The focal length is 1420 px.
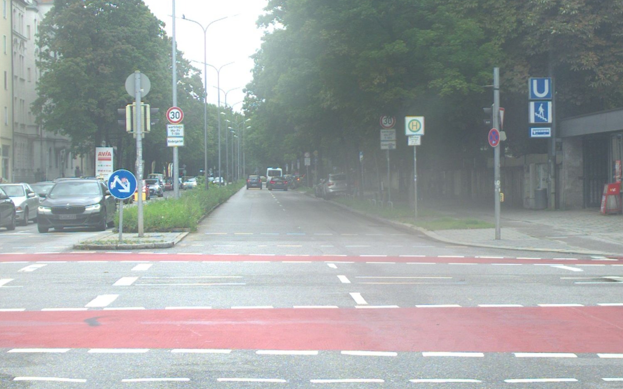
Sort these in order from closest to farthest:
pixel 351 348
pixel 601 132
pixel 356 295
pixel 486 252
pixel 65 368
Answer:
pixel 65 368 < pixel 351 348 < pixel 356 295 < pixel 486 252 < pixel 601 132

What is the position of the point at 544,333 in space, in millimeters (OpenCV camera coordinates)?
(2219, 1315, 13596)

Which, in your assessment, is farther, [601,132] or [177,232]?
[601,132]

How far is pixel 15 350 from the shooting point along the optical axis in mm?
12102

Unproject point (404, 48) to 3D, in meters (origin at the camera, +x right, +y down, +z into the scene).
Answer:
(3.02, -4.70, 46.08)

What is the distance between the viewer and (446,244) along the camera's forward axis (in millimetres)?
30808

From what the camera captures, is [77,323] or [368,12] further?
[368,12]

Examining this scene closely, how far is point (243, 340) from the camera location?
13.0 m

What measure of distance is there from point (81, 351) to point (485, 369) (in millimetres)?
3455

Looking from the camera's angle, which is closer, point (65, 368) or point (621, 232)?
point (65, 368)

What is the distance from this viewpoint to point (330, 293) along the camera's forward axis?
17950 mm

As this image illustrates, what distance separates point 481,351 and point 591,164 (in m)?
35.9

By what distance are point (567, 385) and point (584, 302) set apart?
21.3 ft

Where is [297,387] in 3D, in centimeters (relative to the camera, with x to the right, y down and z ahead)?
(-10, 138, 1026)

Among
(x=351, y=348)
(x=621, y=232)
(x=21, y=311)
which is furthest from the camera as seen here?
(x=621, y=232)

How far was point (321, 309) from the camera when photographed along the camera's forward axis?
16001mm

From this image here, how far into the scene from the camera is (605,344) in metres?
12.8

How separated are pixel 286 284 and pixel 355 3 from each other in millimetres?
28440

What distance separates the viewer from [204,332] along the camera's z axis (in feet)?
44.7

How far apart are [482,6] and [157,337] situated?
1460 inches

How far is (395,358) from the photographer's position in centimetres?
1175

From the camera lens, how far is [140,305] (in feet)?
53.5

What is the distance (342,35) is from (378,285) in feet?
92.2
